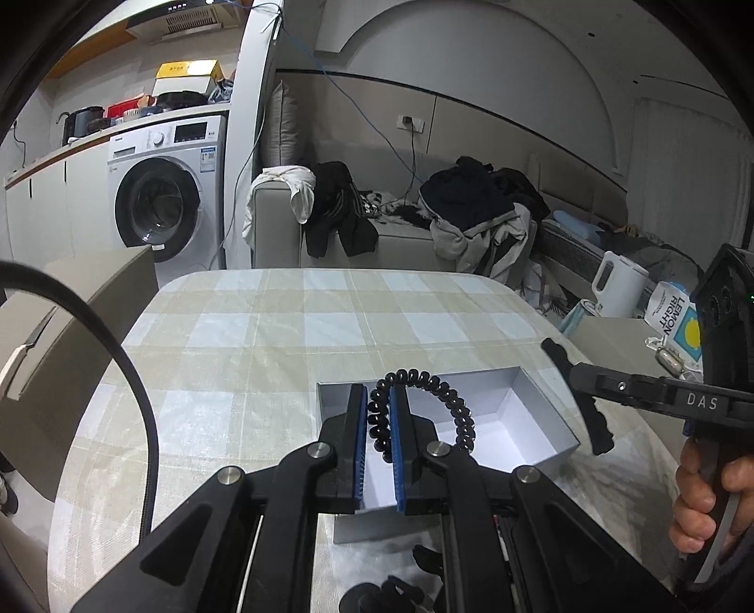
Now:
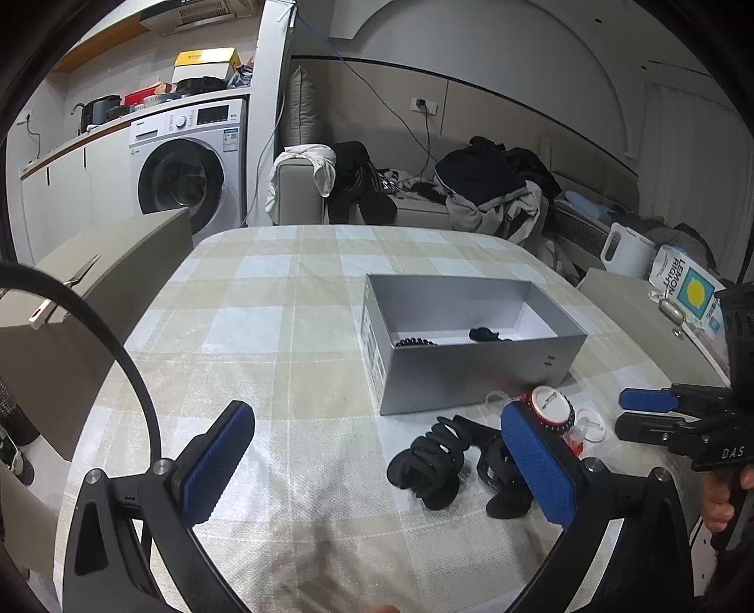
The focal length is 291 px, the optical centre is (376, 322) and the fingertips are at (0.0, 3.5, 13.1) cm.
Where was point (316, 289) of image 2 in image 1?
[272, 366]
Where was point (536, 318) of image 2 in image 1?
[523, 409]
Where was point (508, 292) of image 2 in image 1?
[492, 380]
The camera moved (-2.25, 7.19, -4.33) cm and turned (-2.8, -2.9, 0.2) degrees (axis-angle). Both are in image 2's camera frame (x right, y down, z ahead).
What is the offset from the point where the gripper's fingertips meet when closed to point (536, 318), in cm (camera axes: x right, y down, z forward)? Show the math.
Same point in image 1: (523, 409)
Lens distortion: too large to triangulate
Estimated depth ≈ 27.3 cm
Right of the camera ≈ 16.8 cm
Down from the camera ≈ -0.5 cm
From the fingertips = (right, down, depth) - fingertips = (16.8, -0.5, 27.3) - (0.0, 3.5, 13.1) = (16.8, -4.0, 14.2) cm
Between the fingers? no
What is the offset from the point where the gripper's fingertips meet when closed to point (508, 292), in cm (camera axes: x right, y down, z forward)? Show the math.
Same point in image 1: (492, 380)
Lens distortion: too large to triangulate
Estimated depth ≈ 28.2 cm
Right of the camera ≈ 13.8 cm
Down from the camera ≈ -3.2 cm
From the fingertips = (right, down, depth) - fingertips = (13.8, -3.2, 28.2) - (0.0, 3.5, 13.1) = (13.8, -6.7, 15.1) cm
Between the fingers? no
